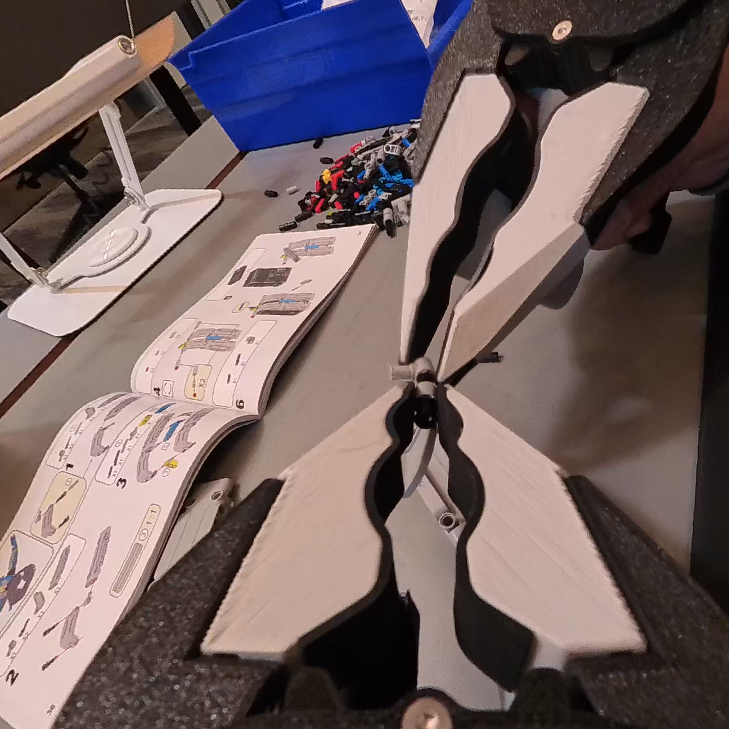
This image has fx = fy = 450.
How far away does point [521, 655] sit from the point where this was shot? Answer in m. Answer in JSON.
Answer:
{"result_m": 0.059}
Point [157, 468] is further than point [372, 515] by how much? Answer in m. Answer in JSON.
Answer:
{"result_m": 0.181}
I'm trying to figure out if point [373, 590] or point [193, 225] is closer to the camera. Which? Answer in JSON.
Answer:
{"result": "point [373, 590]"}
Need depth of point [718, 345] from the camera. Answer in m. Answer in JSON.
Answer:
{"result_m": 0.180}
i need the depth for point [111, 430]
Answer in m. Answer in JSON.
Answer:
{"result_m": 0.303}
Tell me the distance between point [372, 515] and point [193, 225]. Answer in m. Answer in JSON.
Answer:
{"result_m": 0.503}
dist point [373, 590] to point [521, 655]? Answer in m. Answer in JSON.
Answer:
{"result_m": 0.025}
